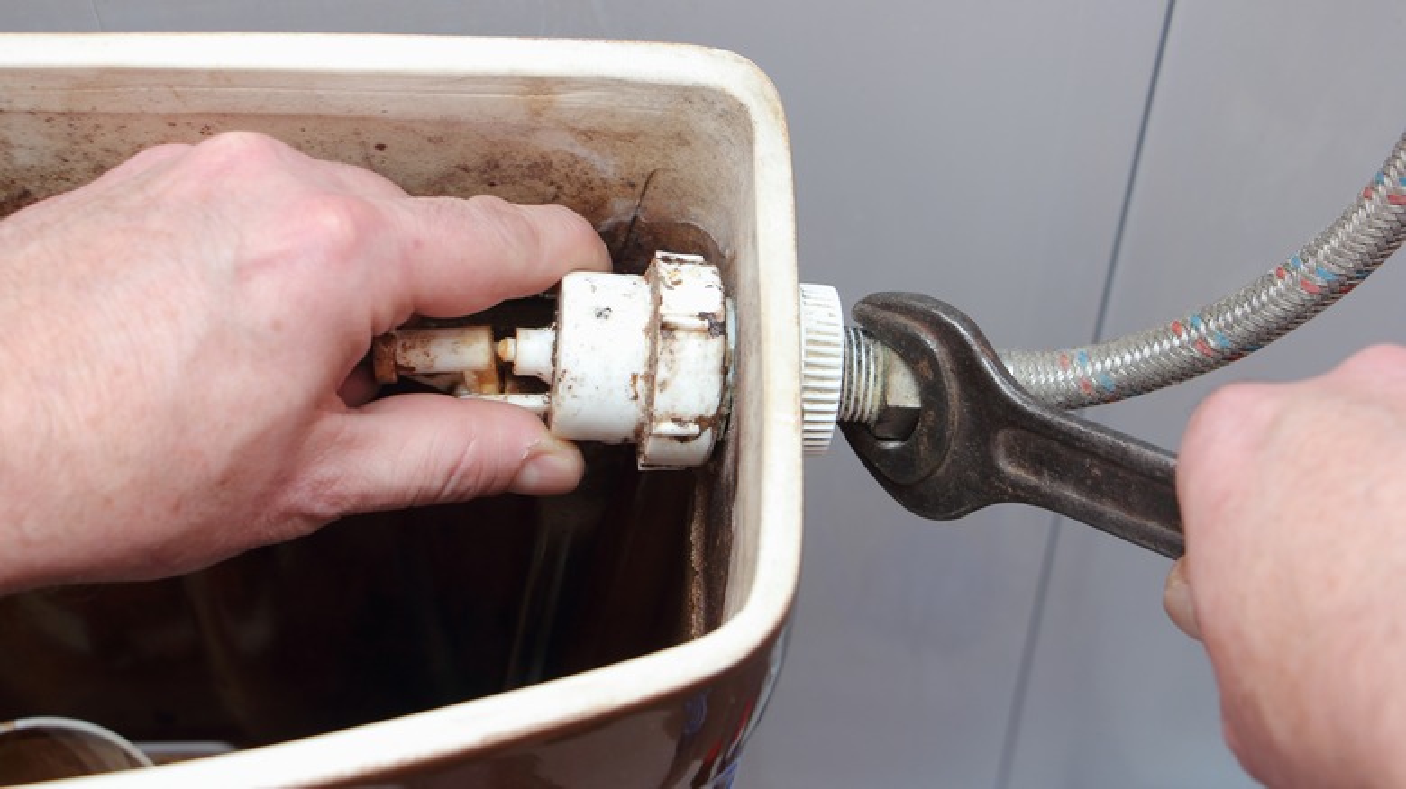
Along the camera's viewing axis, the open-end wrench at (1006, 438) is 410 mm out.
